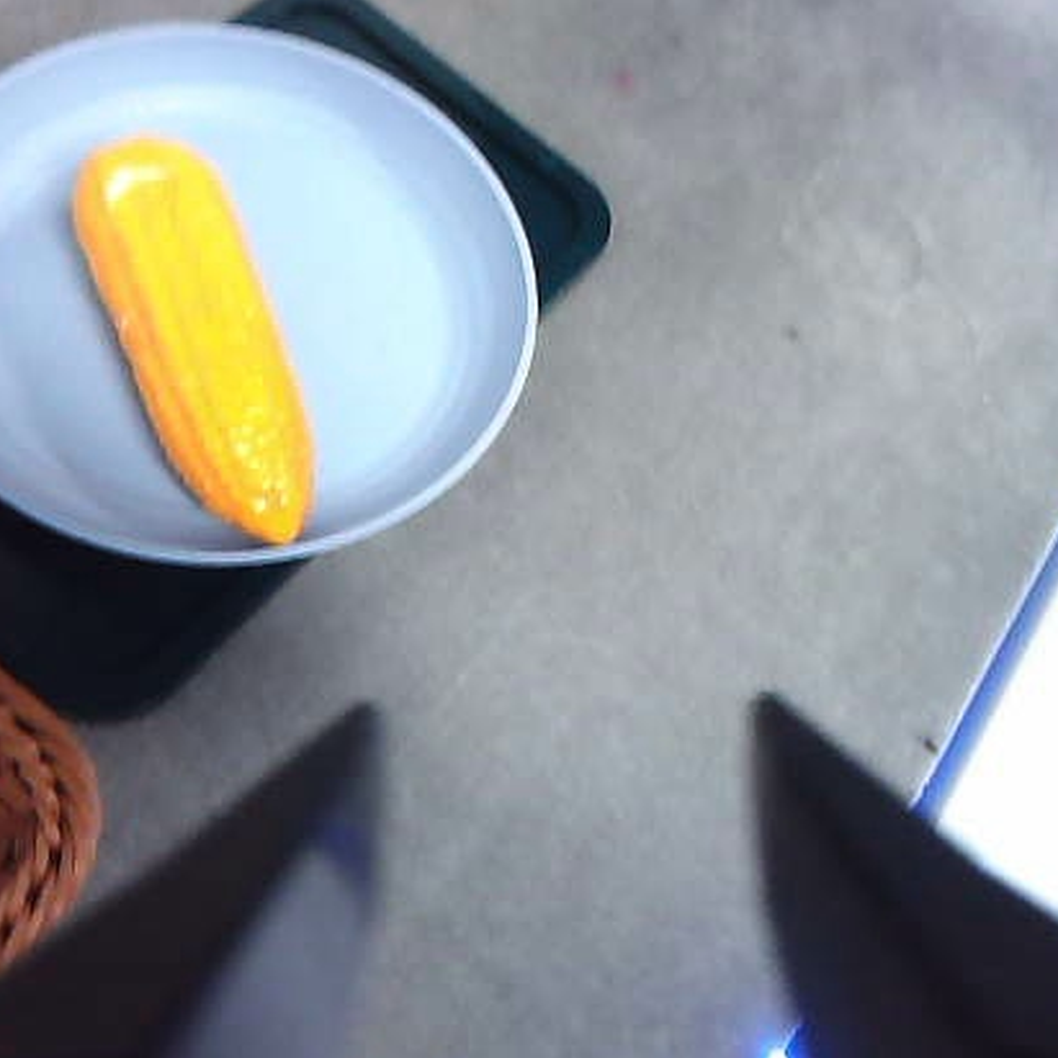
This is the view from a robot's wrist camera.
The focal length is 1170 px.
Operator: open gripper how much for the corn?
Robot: 4.7 centimetres.
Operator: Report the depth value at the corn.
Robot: 35.2 centimetres.
